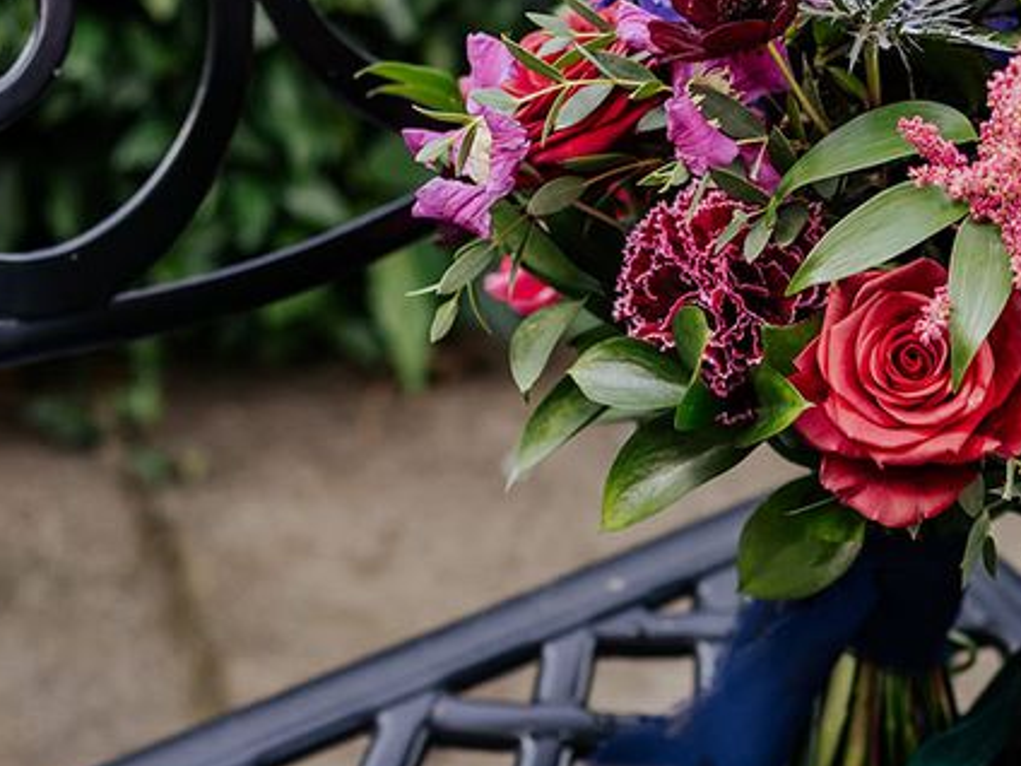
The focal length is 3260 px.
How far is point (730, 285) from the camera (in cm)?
99.1
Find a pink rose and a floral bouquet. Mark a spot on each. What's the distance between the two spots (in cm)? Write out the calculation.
Pink rose: at (911, 396), depth ≈ 95.5 cm
Floral bouquet: at (983, 165), depth ≈ 93.9 cm
Offset in the image plane ≈ 7.1 cm
Depth offset = 95.5 − 93.9 = 1.6 cm
Straight-line distance = √(offset in the image plane² + depth offset²) = √(7.1² + 1.6²) = 7.3 cm
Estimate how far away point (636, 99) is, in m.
1.00
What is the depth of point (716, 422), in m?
1.01
